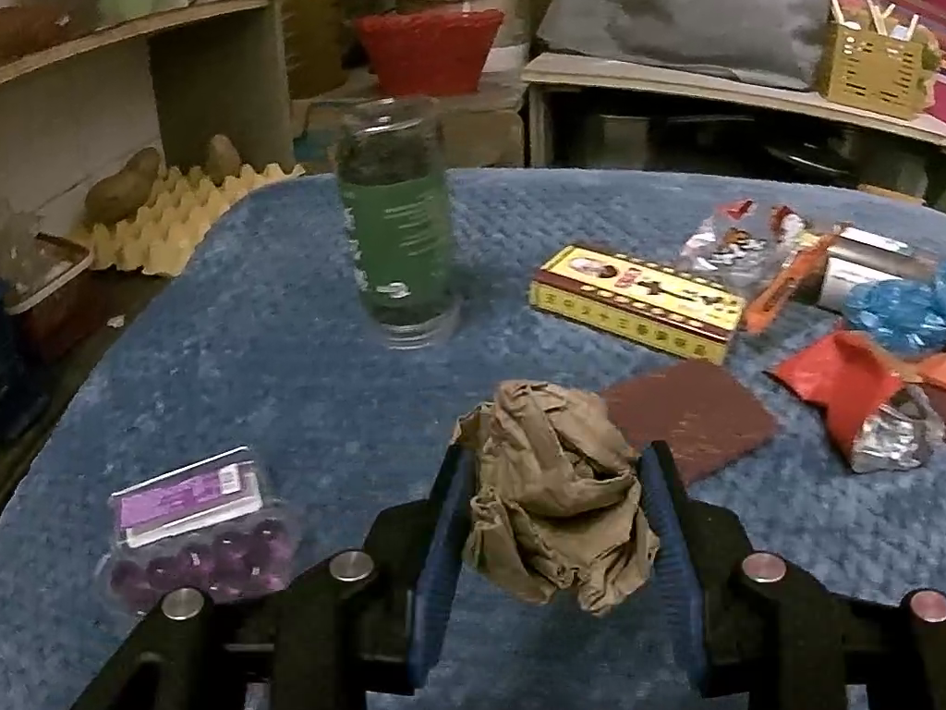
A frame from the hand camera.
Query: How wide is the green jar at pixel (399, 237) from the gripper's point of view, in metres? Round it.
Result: Approximately 0.05 m
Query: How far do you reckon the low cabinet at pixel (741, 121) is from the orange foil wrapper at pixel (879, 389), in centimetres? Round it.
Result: Approximately 83 cm
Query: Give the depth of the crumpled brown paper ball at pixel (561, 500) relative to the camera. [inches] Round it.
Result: Approximately 4 in
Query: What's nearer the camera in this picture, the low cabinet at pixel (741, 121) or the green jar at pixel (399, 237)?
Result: The green jar
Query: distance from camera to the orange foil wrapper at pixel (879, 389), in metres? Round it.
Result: Approximately 0.23 m
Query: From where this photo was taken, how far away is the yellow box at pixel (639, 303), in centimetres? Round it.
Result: Approximately 32 cm
